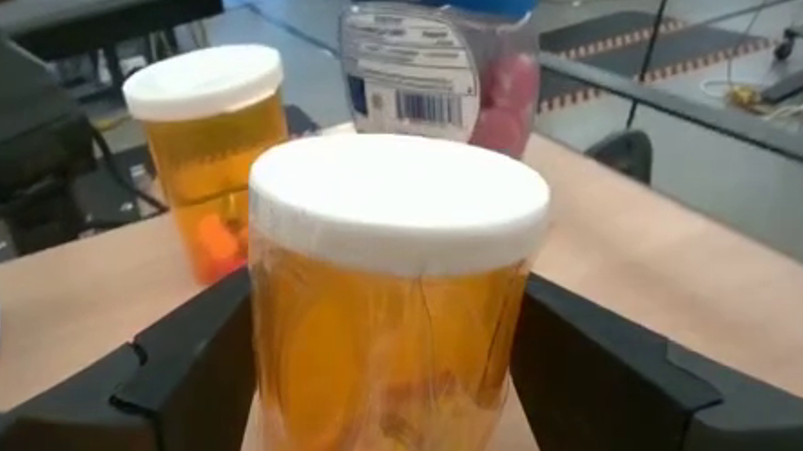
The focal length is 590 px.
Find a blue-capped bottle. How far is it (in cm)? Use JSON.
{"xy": [437, 37], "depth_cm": 18.3}
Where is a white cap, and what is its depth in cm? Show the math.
Location: (405, 205)
Opposite edges: (250, 197), (547, 214)
Size in the image = sqrt((547 - 250)^2 + (214 - 197)^2) = 297 px
Real size ≈ 4.4 cm
Depth = focal length * real size / size in the image = 590 * 4.4 / 297 = 8.7 cm
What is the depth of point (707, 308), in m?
0.153
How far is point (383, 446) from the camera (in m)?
0.091
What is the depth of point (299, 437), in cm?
9.6
